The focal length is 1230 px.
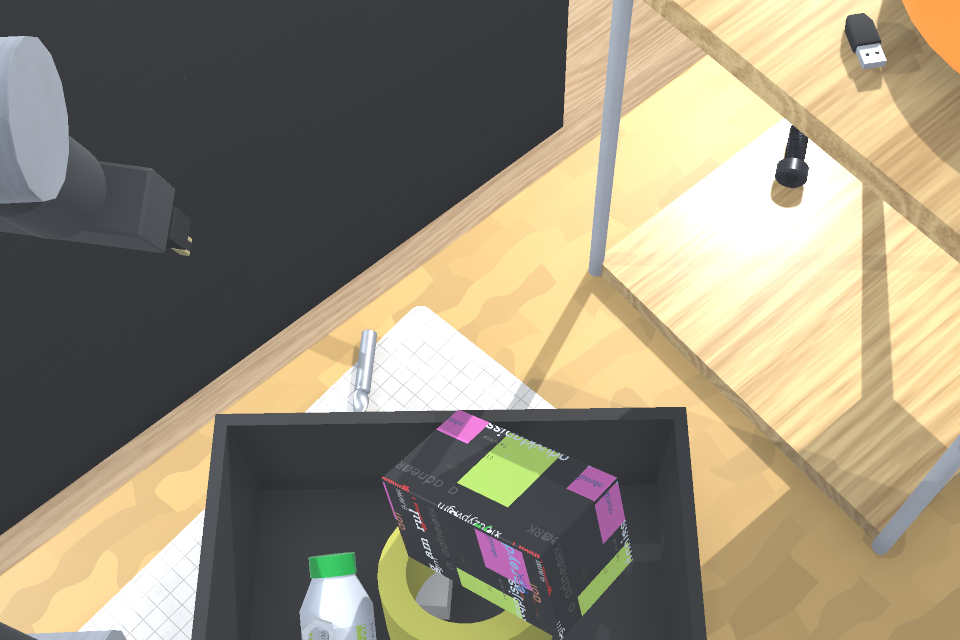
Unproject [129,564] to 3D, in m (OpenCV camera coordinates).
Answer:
(-0.247, 0.172, 0.865)

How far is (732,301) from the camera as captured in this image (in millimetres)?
929

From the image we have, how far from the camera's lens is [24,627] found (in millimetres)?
846

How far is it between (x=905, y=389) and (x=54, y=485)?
3.474 feet

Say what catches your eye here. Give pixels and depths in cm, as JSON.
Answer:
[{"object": "USB stick", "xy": [864, 40], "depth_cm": 63.1}, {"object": "bolt", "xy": [793, 161], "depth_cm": 95.8}]

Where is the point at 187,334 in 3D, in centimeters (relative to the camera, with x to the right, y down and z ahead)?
(-35.5, 1.8, 148.9)

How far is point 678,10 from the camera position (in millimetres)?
660

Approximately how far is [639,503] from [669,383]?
0.326 feet

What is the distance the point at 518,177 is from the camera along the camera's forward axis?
1.744 m

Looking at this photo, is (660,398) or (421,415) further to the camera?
(660,398)

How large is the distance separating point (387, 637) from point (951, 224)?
1.506 ft

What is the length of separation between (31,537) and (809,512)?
1027mm

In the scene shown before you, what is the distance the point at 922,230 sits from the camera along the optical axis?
60.5cm

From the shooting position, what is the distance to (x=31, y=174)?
0.526 metres

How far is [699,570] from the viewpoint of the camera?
728 mm

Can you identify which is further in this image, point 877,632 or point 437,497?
point 877,632

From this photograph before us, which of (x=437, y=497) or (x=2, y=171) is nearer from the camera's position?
(x=2, y=171)

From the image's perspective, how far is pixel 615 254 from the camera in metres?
0.952
